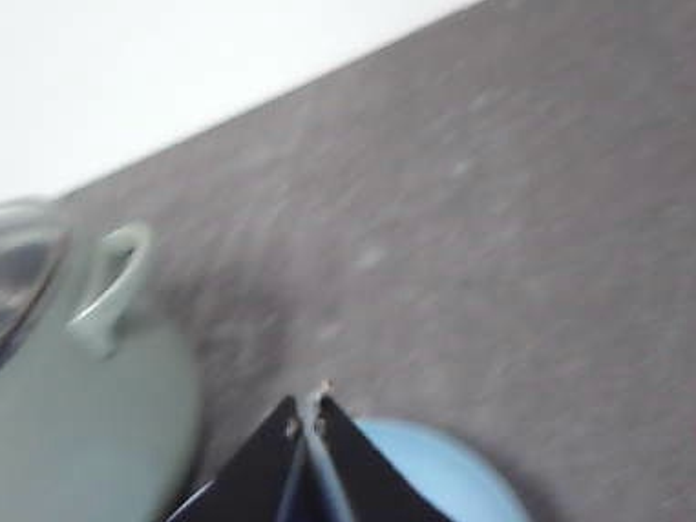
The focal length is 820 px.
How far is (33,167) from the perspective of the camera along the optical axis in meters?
0.886

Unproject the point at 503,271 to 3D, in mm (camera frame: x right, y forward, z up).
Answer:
(81, 438, -5)

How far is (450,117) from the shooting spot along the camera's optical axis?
59.2 centimetres

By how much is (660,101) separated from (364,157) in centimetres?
21.1

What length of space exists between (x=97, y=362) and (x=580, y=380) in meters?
0.213

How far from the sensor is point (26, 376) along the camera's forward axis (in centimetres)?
34.0

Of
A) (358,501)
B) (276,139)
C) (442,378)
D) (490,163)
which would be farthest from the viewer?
(276,139)

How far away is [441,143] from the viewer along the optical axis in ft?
1.878

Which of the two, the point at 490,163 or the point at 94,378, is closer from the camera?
the point at 94,378

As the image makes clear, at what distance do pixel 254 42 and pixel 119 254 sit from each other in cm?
41.5

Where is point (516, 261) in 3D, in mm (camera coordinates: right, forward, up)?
(88, 438, 0)

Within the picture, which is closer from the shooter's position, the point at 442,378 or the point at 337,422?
the point at 337,422

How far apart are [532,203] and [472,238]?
0.126ft

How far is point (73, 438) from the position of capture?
0.353 meters

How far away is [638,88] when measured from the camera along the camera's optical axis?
50.2 centimetres

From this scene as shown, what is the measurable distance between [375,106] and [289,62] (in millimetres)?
156

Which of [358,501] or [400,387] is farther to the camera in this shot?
[400,387]

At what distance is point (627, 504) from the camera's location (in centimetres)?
30.7

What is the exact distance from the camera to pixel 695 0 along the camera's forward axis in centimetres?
54.5

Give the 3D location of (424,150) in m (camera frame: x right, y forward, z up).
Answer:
(0.053, 0.574, 0.077)

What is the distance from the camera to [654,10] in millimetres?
562

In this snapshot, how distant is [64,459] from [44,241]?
0.129 metres

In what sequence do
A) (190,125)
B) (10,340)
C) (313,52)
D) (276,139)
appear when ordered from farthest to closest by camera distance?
1. (190,125)
2. (313,52)
3. (276,139)
4. (10,340)
